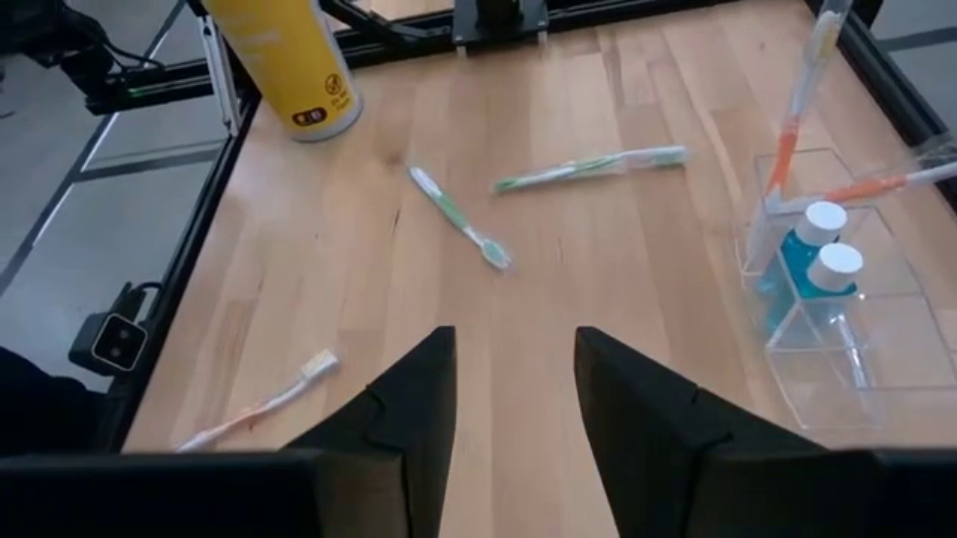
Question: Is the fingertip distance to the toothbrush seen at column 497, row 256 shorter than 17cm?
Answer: No

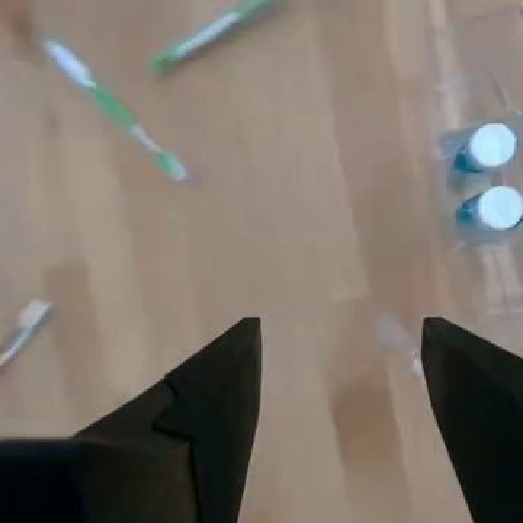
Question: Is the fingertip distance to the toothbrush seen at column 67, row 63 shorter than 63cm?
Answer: Yes

